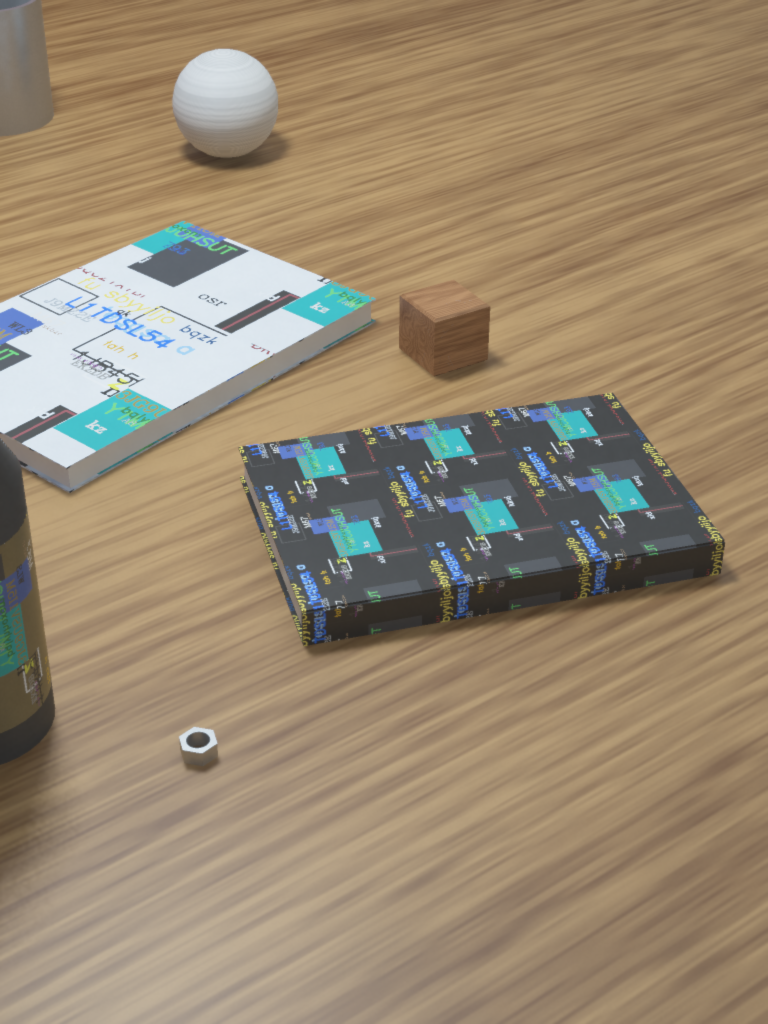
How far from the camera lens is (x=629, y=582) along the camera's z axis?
70.4 centimetres

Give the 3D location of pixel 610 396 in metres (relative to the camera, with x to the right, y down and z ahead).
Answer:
(0.108, -0.055, 0.801)

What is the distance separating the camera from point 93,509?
752 mm

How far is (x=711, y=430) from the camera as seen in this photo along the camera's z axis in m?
0.809

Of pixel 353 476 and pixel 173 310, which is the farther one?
pixel 173 310

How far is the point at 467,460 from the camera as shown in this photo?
75.5 cm

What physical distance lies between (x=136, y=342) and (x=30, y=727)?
0.282m

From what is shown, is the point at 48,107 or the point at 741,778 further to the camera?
the point at 48,107

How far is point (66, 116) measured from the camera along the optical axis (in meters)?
1.129

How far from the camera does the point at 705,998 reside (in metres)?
0.532

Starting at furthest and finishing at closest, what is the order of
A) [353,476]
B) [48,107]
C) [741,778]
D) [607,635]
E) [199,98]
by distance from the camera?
[48,107]
[199,98]
[353,476]
[607,635]
[741,778]

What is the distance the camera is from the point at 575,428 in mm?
777

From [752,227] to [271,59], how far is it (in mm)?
408

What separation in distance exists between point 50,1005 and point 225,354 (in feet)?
1.277

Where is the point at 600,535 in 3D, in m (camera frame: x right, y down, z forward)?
(0.091, 0.010, 0.708)

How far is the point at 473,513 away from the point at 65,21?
735 millimetres

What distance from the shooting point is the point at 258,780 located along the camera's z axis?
0.612m
